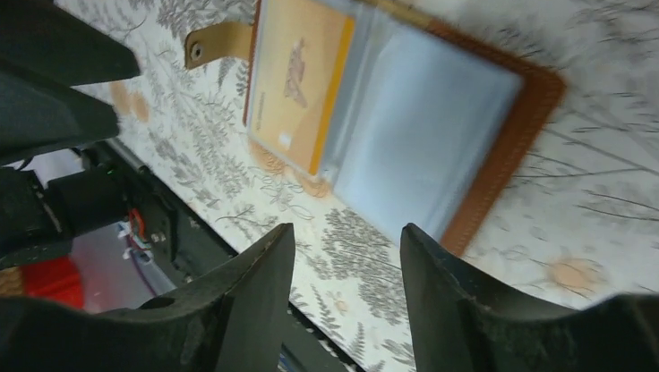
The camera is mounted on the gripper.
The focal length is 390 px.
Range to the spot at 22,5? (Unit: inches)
6.2
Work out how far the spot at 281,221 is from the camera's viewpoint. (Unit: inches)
10.7
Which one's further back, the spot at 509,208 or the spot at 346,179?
spot at 346,179
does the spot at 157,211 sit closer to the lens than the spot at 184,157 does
No
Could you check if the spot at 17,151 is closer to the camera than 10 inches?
Yes
